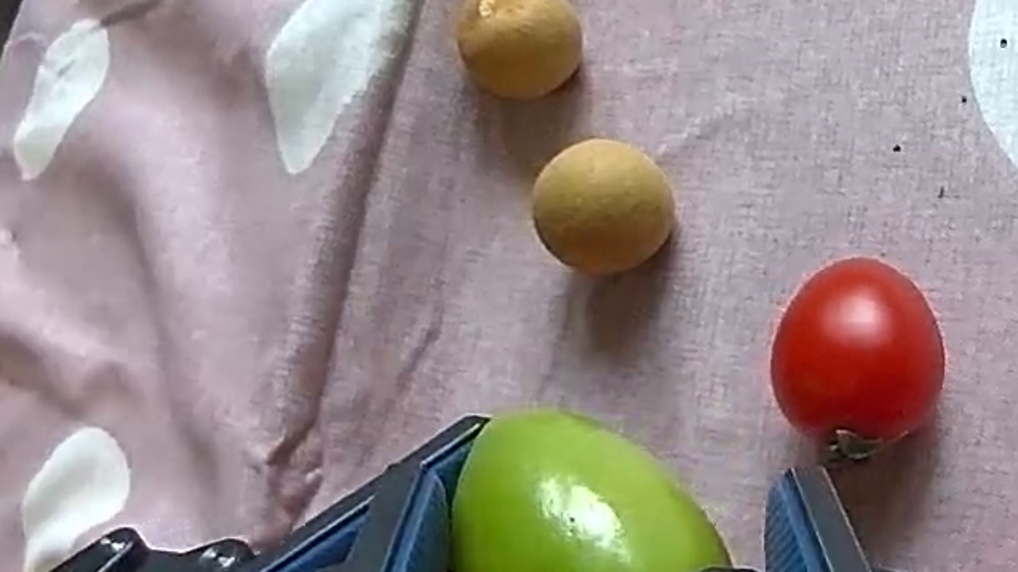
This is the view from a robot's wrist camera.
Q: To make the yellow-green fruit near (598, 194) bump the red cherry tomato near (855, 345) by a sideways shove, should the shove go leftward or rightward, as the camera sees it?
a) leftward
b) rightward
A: b
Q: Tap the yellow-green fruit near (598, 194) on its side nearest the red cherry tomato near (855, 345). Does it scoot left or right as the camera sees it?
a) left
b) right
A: a
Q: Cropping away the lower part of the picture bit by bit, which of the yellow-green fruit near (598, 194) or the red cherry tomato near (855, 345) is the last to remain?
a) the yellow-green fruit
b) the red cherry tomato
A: a
